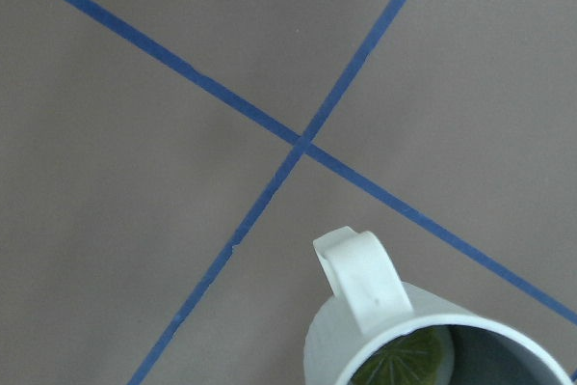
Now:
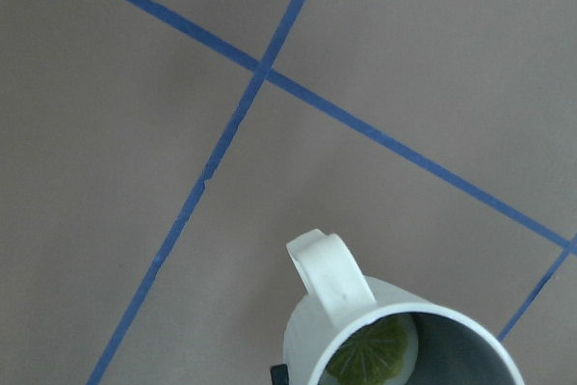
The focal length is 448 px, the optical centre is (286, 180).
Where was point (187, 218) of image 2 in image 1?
[212, 281]
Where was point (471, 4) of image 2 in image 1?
[522, 93]
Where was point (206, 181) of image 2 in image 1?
[235, 246]
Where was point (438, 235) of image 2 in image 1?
hidden
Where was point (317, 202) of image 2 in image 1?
hidden
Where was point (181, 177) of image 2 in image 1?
[210, 240]
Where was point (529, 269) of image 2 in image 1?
[561, 361]
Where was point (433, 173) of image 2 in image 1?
[468, 256]
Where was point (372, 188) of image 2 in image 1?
[402, 267]
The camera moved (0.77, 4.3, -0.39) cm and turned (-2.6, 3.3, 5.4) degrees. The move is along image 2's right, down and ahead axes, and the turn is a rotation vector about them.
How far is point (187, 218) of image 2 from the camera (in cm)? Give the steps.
In image 1: (212, 281)
Lens distortion: small
With the camera's turn undone = (212, 281) rotated by (2.6, -3.3, -5.4) degrees = (195, 269)
Disparity in y = 269 - 218 = 51 px
Pixels from centre = 269 - 180 = 89 px
Depth = (focal length * move down - pixels from centre * move ahead) / disparity = (448 * 4.3 - 89 * (-0.39)) / 51 = (1926.4 - (-34.71)) / 51 = 1961.11 / 51 = 38.5 cm
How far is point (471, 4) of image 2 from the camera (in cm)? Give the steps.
In image 1: (522, 93)
Lens distortion: small
With the camera's turn undone = (522, 93) rotated by (2.6, -3.3, -5.4) degrees = (482, 54)
Disparity in y = 54 - 4 = 50 px
Pixels from centre = 54 - 180 = -126 px
Depth = (focal length * move down - pixels from centre * move ahead) / disparity = (448 * 4.3 - (-126) * (-0.39)) / 50 = (1926.4 - 49.14) / 50 = 1877.26 / 50 = 37.5 cm
